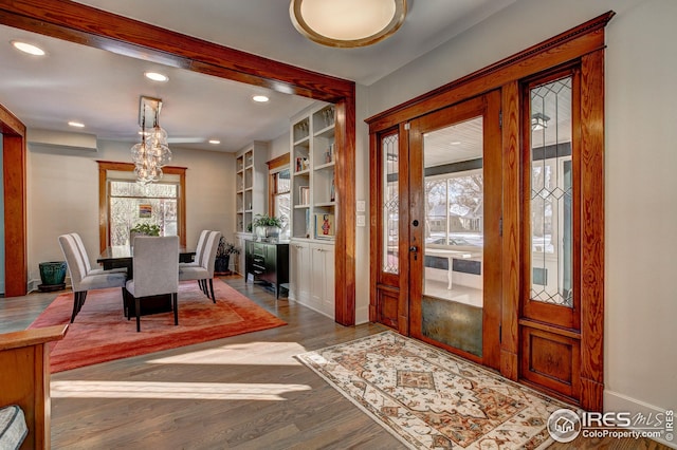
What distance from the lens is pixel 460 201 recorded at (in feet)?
9.04

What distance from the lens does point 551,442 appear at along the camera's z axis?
5.53ft

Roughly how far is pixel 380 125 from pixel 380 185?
2.11 feet

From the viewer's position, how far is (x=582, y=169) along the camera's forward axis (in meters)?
1.96

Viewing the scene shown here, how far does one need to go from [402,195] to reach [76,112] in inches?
186

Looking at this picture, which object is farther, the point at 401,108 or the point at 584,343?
the point at 401,108

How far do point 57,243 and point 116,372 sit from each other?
4777mm

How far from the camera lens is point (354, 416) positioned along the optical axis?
1.93m

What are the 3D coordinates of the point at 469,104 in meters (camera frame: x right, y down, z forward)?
(1.06, -0.98, 2.64)

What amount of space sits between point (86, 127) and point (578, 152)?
21.8 feet

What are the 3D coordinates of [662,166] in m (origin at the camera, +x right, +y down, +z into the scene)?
(1.67, -0.30, 1.68)

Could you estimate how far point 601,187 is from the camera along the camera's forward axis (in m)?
1.88

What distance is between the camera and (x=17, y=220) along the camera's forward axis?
16.6ft

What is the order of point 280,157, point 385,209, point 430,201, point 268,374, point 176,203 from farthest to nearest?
point 176,203
point 280,157
point 385,209
point 430,201
point 268,374

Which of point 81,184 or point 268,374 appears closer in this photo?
point 268,374

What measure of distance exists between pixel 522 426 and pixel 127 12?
12.1 feet

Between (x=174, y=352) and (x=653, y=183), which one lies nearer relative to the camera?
(x=653, y=183)

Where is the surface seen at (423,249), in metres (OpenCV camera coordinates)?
(0.80, 0.23, 3.05)

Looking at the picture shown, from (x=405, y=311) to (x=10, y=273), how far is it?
19.6ft

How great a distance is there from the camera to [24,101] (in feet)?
13.8

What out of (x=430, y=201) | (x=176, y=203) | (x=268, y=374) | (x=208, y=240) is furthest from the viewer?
(x=176, y=203)

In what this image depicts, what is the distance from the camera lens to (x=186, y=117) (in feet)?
16.1

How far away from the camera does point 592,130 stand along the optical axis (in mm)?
1898
